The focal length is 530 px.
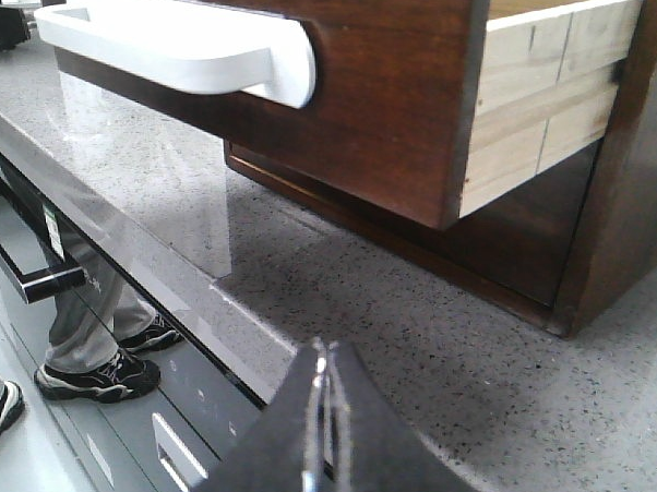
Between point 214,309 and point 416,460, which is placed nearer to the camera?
point 416,460

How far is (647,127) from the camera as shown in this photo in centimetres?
24.8

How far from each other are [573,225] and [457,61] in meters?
0.16

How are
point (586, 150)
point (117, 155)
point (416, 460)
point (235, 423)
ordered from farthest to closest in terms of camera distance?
point (117, 155), point (235, 423), point (586, 150), point (416, 460)

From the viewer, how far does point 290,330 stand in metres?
0.30

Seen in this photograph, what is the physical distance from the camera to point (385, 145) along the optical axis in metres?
0.17

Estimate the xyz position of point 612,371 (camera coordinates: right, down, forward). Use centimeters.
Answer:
(14.6, 6.4, 27.8)

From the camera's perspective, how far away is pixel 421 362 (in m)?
0.28

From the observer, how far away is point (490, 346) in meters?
0.29

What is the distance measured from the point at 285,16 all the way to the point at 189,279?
21.9 cm

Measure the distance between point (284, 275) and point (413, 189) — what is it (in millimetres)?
188

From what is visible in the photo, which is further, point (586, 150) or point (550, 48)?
point (586, 150)

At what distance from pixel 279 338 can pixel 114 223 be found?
220mm

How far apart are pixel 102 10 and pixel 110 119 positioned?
0.40 m

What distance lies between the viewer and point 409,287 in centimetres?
34.3

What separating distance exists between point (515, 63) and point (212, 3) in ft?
0.41

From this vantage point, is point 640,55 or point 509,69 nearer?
point 509,69

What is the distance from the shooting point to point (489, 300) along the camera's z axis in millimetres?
326

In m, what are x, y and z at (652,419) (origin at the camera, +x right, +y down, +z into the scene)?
(0.150, 0.080, 0.251)

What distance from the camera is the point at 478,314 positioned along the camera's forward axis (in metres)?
0.32

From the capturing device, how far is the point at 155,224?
40.7 cm

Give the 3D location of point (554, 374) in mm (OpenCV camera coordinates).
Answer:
(115, 65, 275)

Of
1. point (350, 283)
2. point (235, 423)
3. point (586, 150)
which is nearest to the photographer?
point (586, 150)
